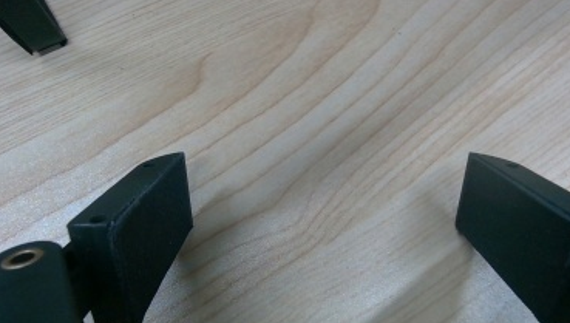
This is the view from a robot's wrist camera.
Is it pixel (288,175) or pixel (268,11) that's farther from the camera?
Answer: Ranking pixel (288,175) and pixel (268,11) by depth, the farther comes out as pixel (268,11).
Is it pixel (478,25) or pixel (278,209) that's farther from the camera?
Answer: Ranking pixel (478,25) and pixel (278,209) by depth, the farther comes out as pixel (478,25).
Is it pixel (464,115) or pixel (244,13) that's farther from the camera?
Answer: Ranking pixel (464,115) and pixel (244,13) by depth, the farther comes out as pixel (244,13).
What is the distance between the camera and pixel (326,82) in millimeters? No need to be exact.
Answer: As far as I can tell, pixel (326,82) is 141 mm from the camera.
Length of the straight line joining pixel (326,82) and pixel (268,11) in millimeters? No need to be exact.
Answer: In the real scene, pixel (326,82) and pixel (268,11) are separated by 47 mm, point to point.
